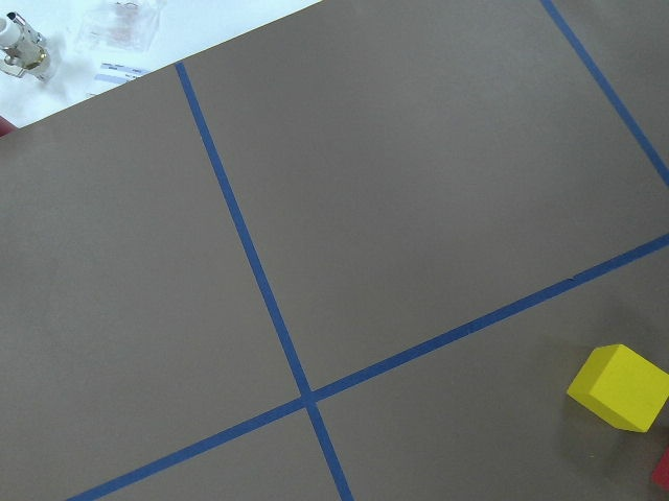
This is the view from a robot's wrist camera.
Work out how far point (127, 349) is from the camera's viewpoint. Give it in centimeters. about 47.1 centimeters
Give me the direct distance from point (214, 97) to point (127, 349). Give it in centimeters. about 28.2 centimeters
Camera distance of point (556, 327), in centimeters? about 44.2 centimeters
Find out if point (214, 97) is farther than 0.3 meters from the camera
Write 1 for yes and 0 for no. 1
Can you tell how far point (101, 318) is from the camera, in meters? about 0.481 meters
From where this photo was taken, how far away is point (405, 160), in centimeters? about 49.8 centimeters
